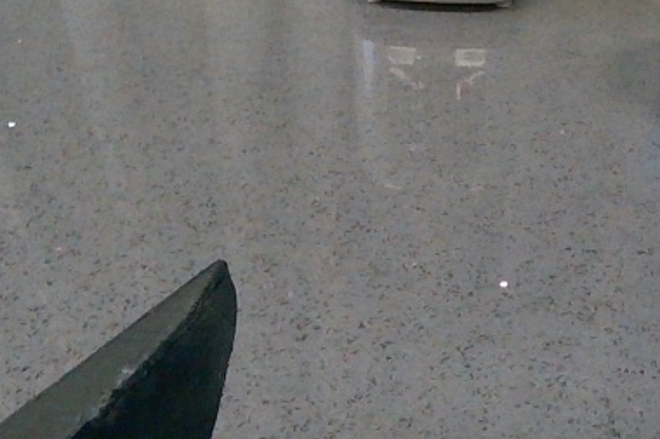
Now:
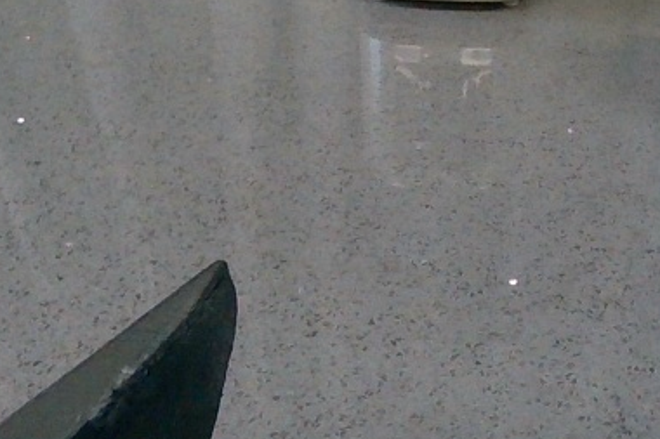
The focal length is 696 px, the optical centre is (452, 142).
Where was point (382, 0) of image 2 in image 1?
[375, 2]
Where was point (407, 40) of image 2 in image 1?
[400, 42]
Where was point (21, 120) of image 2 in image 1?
[12, 124]
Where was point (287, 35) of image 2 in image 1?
[280, 37]
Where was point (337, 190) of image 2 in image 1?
[328, 192]
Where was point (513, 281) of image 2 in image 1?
[503, 284]
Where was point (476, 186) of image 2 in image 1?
[468, 188]
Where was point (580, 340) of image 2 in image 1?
[571, 343]
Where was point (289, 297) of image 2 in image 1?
[279, 301]
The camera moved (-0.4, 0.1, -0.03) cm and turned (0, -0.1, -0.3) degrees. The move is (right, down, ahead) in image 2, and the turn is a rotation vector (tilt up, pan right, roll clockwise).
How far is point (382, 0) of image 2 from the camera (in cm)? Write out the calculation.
Match in image 1: (375, 2)
Lens distortion: small
Corrected for the turn = (375, 2) rotated by (0, 0.1, 0.3) degrees = (377, 2)
Shift in x = 377 − 382 = -5 px, too small to triangulate
Depth by eye ≈ 58.3 cm
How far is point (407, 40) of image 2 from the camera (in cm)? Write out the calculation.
Match in image 1: (400, 42)
Lens distortion: small
Corrected for the turn = (400, 42) rotated by (0, 0.1, 0.3) degrees = (402, 42)
Shift in x = 402 − 407 = -5 px, too small to triangulate
Depth by eye ≈ 51.8 cm
